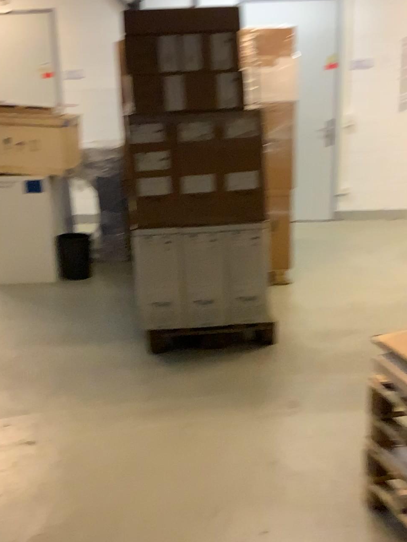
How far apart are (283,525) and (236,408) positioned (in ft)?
3.04

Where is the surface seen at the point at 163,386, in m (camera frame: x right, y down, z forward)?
(-0.21, 0.61, 3.54)

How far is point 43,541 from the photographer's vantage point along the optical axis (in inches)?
93.0

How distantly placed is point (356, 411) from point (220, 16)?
215 centimetres

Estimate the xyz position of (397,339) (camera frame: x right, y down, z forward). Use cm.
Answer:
(68, 24, 235)

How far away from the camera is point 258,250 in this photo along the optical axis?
392 cm

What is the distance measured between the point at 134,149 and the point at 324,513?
2.18 metres

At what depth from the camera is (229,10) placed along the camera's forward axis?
361 centimetres

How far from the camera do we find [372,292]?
4.87 meters

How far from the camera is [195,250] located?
388 cm

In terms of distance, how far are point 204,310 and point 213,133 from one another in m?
1.02

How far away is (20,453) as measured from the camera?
9.65 ft

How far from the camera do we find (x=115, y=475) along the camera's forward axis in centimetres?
276

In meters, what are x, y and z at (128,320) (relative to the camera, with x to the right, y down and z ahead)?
(-0.51, 0.34, 4.58)

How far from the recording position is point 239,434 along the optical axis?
305 centimetres

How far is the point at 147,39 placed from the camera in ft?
11.7

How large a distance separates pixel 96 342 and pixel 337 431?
1.75 meters
